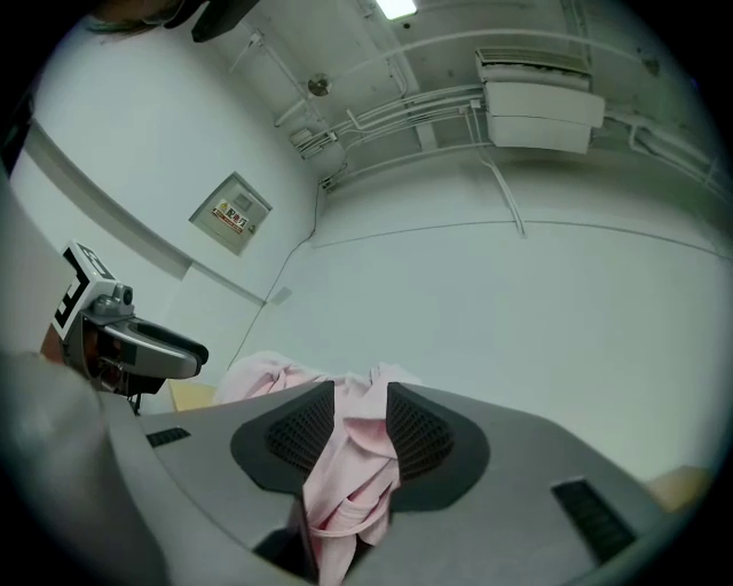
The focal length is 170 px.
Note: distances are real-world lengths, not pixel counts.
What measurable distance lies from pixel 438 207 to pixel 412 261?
1.786ft

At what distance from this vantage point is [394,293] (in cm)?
101.7

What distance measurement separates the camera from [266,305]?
1502 millimetres

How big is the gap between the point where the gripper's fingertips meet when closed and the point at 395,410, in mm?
33

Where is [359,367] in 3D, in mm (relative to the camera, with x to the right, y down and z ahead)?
(-40, 391, 879)

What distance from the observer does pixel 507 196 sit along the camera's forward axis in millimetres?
943

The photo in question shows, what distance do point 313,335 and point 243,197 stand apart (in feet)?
4.51

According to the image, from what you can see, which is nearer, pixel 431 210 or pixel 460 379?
pixel 460 379

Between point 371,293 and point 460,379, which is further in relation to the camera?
point 371,293

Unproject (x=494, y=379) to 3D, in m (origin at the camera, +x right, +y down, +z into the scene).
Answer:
(0.537, 0.358, 0.590)

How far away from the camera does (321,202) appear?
79.01 inches

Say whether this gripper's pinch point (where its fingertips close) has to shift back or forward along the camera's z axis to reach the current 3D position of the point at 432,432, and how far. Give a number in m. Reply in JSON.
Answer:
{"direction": "back", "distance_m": 0.047}

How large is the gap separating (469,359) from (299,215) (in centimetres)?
199.3

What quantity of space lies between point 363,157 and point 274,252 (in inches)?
58.44

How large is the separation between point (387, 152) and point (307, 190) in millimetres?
1025

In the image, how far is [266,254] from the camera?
1.48m

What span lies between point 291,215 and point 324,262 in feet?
2.43

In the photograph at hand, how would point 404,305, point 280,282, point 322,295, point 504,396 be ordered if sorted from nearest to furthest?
point 504,396 < point 404,305 < point 322,295 < point 280,282

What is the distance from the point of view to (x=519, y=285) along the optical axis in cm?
70.8

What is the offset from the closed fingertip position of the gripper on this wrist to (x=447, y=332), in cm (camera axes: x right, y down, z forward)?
(39.4, 12.9, 67.2)

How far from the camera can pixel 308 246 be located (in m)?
1.73

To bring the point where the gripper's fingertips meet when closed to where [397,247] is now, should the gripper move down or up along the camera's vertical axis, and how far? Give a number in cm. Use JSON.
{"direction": "up", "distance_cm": 38.3}

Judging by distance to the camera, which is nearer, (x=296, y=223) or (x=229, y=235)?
(x=229, y=235)

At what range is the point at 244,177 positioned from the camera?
120.8 centimetres

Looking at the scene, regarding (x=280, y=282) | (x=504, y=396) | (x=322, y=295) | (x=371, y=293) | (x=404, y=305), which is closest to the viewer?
(x=504, y=396)

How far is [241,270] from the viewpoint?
50.90 inches

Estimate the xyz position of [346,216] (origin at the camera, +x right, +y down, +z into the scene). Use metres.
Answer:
(-0.207, -0.799, 1.684)
